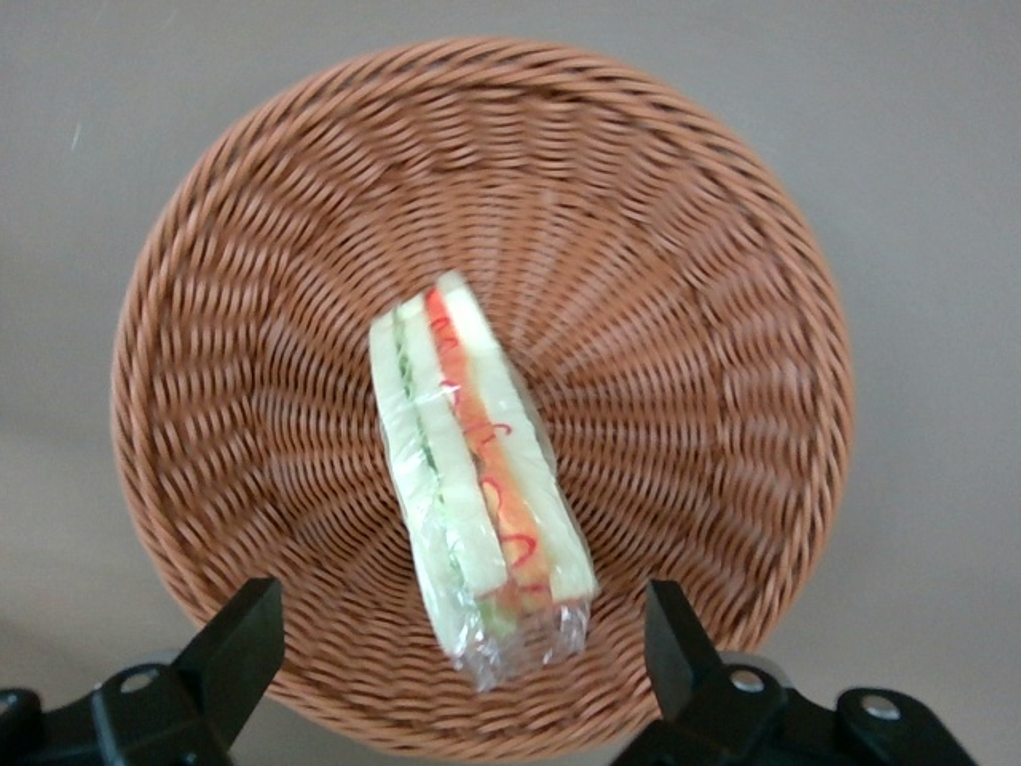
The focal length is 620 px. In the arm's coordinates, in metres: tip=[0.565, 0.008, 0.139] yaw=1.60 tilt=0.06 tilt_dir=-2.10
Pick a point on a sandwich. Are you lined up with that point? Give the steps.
Sandwich: at (469, 481)
Going straight down, the gripper lands at: (474, 570)
Error right in the image ≈ -0.001 m
Error up in the image ≈ 0.023 m
Image right, in the arm's axes = (cos(yaw), sin(yaw)) = (cos(1.60), sin(1.60)) = (-0.029, 1.000)
Image up, in the arm's axes = (-sin(yaw), cos(yaw)) = (-1.000, -0.029)
Move = error right × image right + error up × image up = -0.001 × (-0.029, 1.000) + 0.023 × (-1.000, -0.029) = (-0.023, -0.002) m
Target = tip + move = (0.565, 0.008) + (-0.023, -0.002) = (0.542, 0.006) m
Distance to move = √((-0.023)² + (-0.002)²) = 0.023 m
Lined up (within 0.02 m)? 0.023 ≥ 0.02, so no
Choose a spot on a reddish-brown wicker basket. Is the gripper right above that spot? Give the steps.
Reddish-brown wicker basket: at (685, 318)
Going straight down, the gripper lands at: (474, 570)
Error right in the image ≈ 0.084 m
Error up in the image ≈ 0.069 m
Image right, in the arm's axes = (cos(yaw), sin(yaw)) = (cos(1.60), sin(1.60)) = (-0.029, 1.000)
Image up, in the arm's axes = (-sin(yaw), cos(yaw)) = (-1.000, -0.029)
Move = error right × image right + error up × image up = 0.084 × (-0.029, 1.000) + 0.069 × (-1.000, -0.029) = (-0.071, 0.082) m
Target = tip + move = (0.565, 0.008) + (-0.071, 0.082) = (0.494, 0.090) m
Distance to move = √((-0.071)² + 0.082²) = 0.108 m
Lined up (within 0.02 m)? 0.108 ≥ 0.02, so no
